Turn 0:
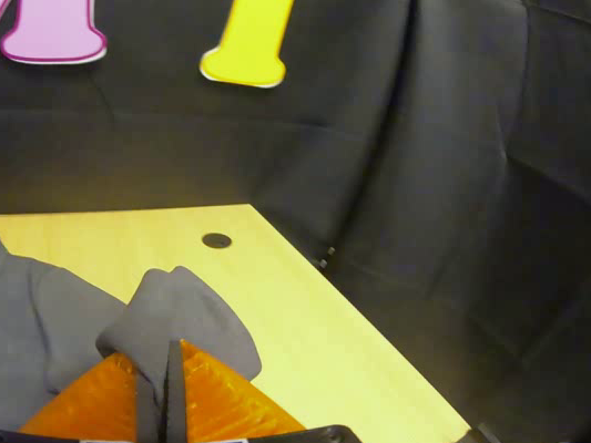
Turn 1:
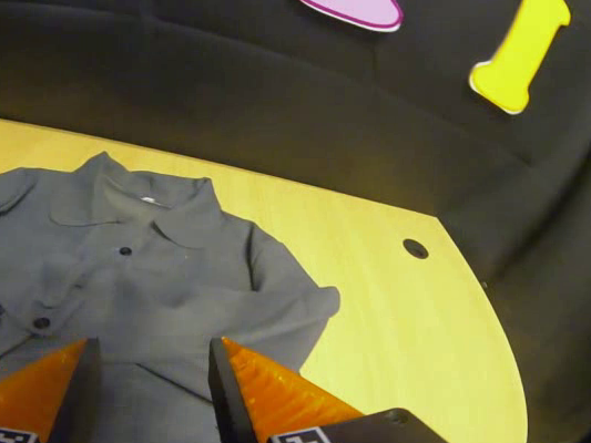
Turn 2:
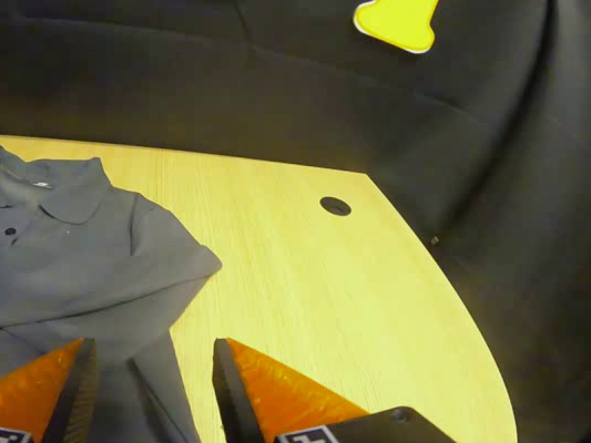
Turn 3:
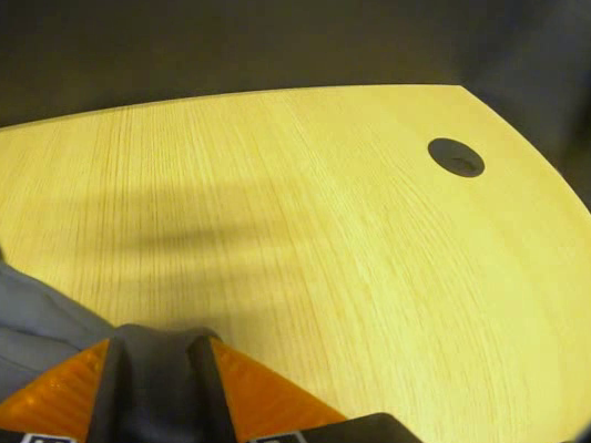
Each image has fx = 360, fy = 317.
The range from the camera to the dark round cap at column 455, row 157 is 29.0 cm.
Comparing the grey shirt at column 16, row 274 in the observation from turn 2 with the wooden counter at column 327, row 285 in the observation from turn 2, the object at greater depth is the wooden counter.
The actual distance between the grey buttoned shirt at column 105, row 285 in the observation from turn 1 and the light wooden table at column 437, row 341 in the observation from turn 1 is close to 43.1 cm.
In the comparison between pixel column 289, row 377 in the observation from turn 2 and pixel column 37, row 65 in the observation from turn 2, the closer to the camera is pixel column 289, row 377 in the observation from turn 2.
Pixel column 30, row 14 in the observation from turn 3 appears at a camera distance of 15.6 cm.
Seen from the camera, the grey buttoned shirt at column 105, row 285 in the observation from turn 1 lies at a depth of 29.5 cm.
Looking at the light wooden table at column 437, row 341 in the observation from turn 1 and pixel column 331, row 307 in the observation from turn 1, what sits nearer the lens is pixel column 331, row 307 in the observation from turn 1.
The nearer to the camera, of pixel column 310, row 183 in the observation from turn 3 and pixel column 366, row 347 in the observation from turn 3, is pixel column 366, row 347 in the observation from turn 3.
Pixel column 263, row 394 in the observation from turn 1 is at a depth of 10.6 cm.
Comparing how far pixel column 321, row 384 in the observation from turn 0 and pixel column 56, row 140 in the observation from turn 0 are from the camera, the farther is pixel column 56, row 140 in the observation from turn 0.
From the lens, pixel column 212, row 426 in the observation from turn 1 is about 24.0 cm away.
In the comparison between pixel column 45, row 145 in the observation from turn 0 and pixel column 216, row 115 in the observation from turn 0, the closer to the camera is pixel column 45, row 145 in the observation from turn 0.
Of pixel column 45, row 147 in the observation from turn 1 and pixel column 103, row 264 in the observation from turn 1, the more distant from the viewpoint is pixel column 45, row 147 in the observation from turn 1.
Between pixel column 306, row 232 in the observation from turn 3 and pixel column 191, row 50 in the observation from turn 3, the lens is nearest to pixel column 306, row 232 in the observation from turn 3.
